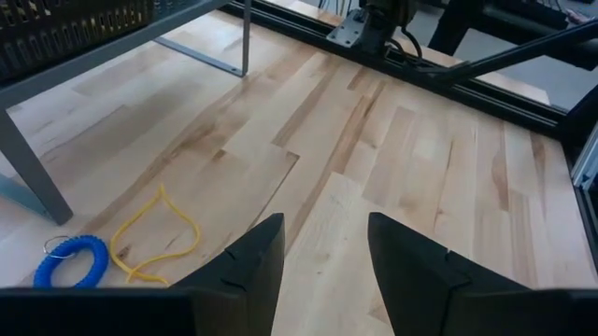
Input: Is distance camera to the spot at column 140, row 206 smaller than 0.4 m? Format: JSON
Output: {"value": true}
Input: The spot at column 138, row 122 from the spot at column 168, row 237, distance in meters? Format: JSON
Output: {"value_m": 0.169}
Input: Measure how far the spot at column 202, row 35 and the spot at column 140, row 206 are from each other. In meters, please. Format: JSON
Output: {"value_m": 0.365}
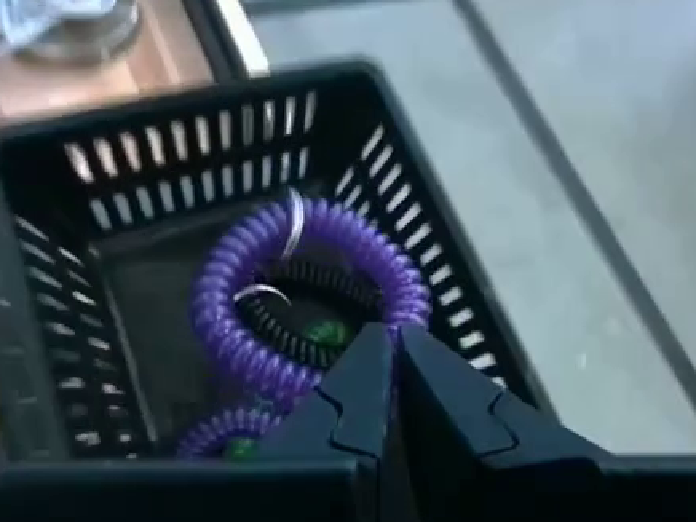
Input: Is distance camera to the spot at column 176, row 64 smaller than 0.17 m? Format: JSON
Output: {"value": false}
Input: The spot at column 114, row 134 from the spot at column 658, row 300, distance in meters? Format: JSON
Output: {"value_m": 1.618}
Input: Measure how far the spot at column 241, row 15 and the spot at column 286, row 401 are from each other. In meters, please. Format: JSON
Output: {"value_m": 0.337}
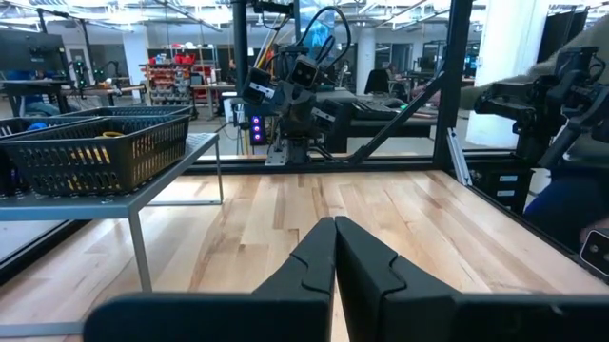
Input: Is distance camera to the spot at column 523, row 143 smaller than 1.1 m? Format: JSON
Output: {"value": true}
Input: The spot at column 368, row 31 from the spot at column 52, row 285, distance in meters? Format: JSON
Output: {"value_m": 4.023}
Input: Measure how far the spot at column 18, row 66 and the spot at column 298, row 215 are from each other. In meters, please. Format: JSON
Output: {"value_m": 4.262}
